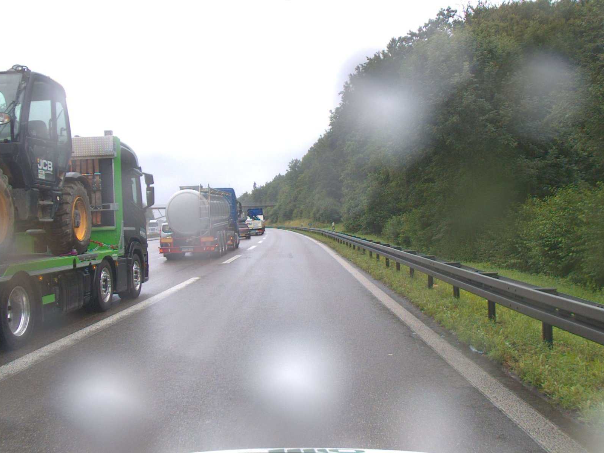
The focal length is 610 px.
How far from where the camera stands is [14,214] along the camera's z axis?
25.8 feet

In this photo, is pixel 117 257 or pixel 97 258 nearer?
pixel 97 258

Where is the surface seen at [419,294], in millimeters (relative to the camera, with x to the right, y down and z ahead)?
(2135, 1171, 11118)

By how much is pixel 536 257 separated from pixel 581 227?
347 centimetres

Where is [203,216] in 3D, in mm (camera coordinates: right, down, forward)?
(-4338, -430, 26742)

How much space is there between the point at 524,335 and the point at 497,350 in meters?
1.18

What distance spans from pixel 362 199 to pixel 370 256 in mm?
41706

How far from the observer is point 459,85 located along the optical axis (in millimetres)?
25765

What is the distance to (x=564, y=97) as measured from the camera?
15672mm

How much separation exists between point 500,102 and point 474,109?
1470 mm

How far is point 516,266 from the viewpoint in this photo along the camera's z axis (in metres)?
20.5

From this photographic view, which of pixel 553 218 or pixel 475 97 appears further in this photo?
pixel 475 97

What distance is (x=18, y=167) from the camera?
7725 millimetres

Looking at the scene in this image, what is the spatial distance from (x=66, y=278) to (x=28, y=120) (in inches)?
93.3

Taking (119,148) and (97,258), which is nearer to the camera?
(97,258)

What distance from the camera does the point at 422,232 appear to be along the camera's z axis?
3299 cm

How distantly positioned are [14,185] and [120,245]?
12.6 ft

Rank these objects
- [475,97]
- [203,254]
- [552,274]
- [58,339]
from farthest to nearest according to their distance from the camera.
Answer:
[203,254] > [475,97] > [552,274] > [58,339]

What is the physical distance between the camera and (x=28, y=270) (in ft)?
24.8

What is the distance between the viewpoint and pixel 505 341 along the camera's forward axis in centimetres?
689

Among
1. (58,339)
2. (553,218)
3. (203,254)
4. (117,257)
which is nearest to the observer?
(58,339)

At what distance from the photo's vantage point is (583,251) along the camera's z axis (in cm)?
1714

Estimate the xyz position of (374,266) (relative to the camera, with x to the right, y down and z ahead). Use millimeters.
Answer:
(2142, 1129, 18039)
